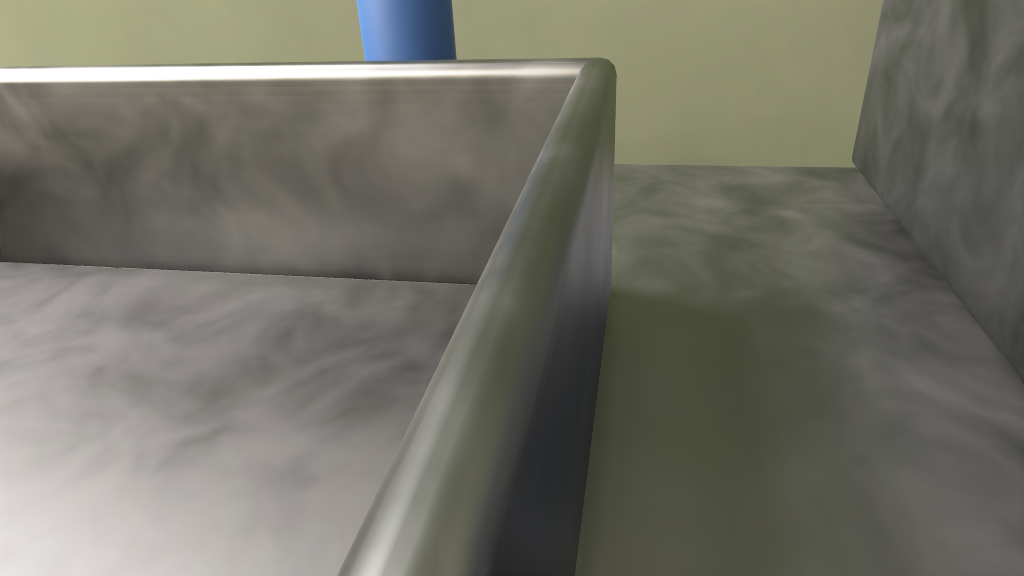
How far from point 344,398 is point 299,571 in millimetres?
87

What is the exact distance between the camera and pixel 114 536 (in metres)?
0.228

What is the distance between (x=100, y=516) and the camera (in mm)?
236

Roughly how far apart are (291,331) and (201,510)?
0.383ft

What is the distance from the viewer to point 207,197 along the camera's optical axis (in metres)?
0.396

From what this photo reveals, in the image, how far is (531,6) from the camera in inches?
38.55

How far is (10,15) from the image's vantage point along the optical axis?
113.7cm

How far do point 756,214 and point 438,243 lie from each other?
23.5 centimetres

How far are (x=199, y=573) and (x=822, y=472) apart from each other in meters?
0.223

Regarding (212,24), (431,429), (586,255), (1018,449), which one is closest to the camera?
(431,429)

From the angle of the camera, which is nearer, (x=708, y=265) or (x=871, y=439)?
(x=871, y=439)

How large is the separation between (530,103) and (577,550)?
0.210 meters

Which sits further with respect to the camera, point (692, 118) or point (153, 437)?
point (692, 118)

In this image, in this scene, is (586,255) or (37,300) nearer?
(586,255)

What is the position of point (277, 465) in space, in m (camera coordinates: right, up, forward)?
(-0.088, -0.067, 0.255)

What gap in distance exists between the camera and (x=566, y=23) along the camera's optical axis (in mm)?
982

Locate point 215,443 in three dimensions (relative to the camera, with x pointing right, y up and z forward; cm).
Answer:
(-11.7, -6.1, 26.7)

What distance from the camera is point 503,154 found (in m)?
0.350

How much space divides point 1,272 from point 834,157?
39.42 inches

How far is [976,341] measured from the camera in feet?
1.081

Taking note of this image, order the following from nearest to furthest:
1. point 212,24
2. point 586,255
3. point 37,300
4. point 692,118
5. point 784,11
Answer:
point 586,255 < point 37,300 < point 784,11 < point 692,118 < point 212,24

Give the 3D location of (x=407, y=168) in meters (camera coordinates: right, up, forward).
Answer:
(-0.056, 0.064, 0.364)

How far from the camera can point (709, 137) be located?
1022 millimetres
